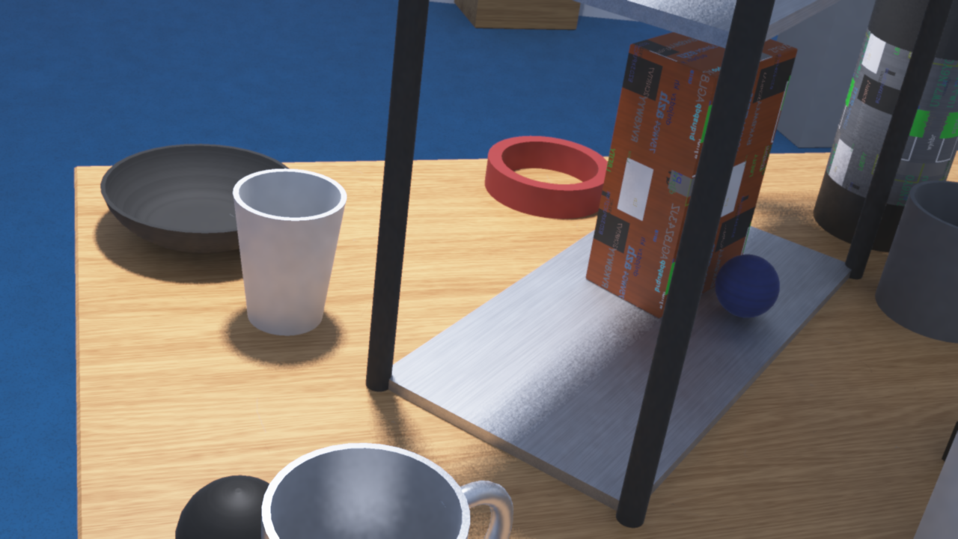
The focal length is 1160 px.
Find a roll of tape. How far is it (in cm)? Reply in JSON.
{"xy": [542, 193], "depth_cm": 86.3}
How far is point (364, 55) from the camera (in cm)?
283.6
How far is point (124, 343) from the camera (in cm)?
67.3
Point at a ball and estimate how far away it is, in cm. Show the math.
Position in the image: (747, 286)
Edge pixels: (715, 286), (779, 286)
Span in the image = 779 - 715 = 64 px
Actual span ~ 4.0 cm
Distance = focal length * actual span / span in the image = 1160 * 4.0 / 64 = 72.5 cm
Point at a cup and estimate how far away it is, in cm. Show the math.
Position in the image: (287, 246)
Edge pixels: (262, 330), (294, 169)
Span in the image = sqrt((294 - 262)**2 + (330 - 169)**2) = 164 px
Actual span ~ 9.9 cm
Distance = focal length * actual span / span in the image = 1160 * 9.9 / 164 = 70.0 cm
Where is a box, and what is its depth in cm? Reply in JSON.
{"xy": [669, 163], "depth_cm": 71.0}
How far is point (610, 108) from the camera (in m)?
2.727
